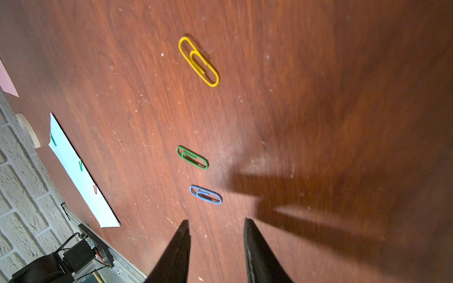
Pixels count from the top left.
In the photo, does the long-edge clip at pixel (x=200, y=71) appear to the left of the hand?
Yes.
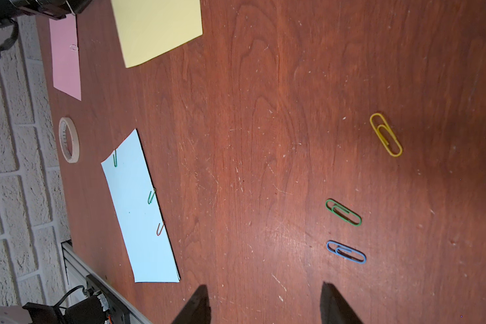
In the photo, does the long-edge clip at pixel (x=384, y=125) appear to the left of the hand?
No.
